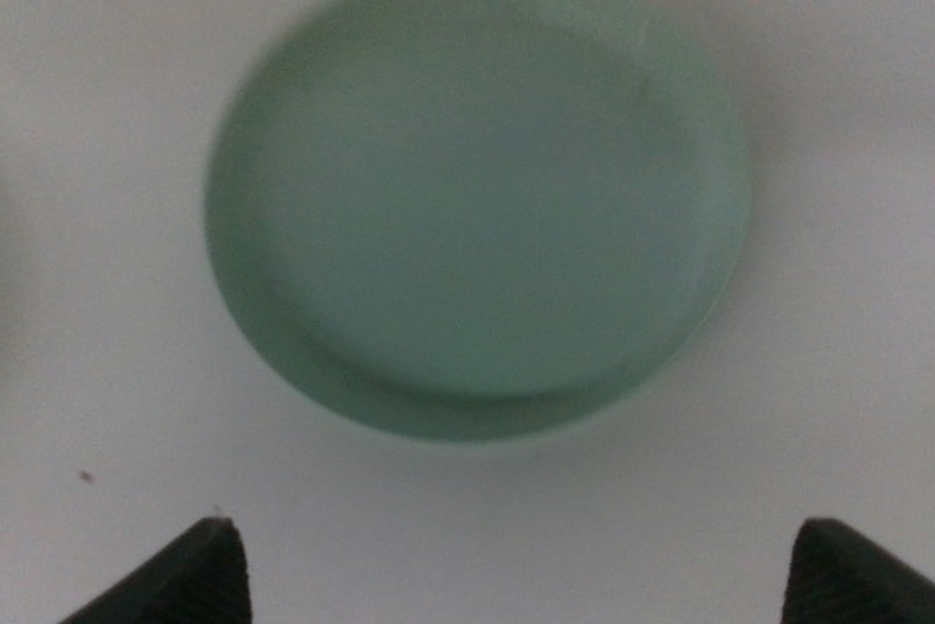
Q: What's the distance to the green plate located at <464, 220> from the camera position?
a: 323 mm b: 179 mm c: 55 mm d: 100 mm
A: a
